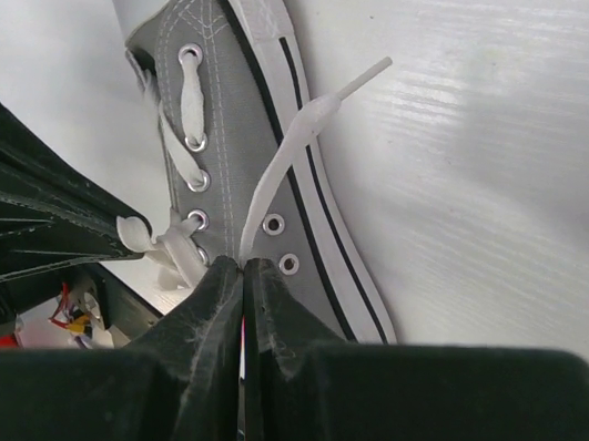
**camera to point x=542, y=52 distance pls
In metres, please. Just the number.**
0.146

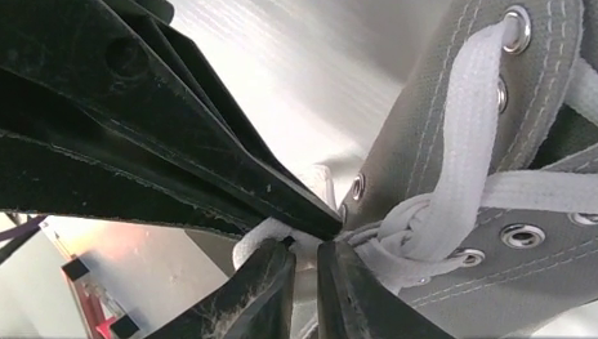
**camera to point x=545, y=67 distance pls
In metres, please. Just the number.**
0.105

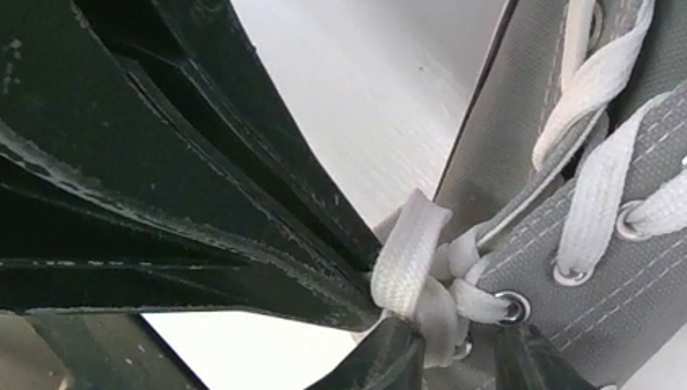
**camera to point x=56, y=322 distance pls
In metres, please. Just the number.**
0.381

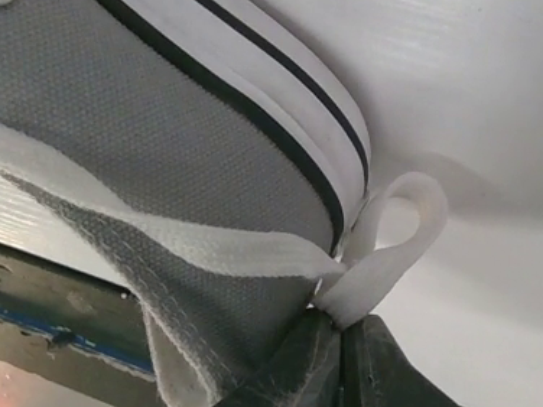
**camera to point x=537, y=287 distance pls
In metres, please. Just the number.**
0.166

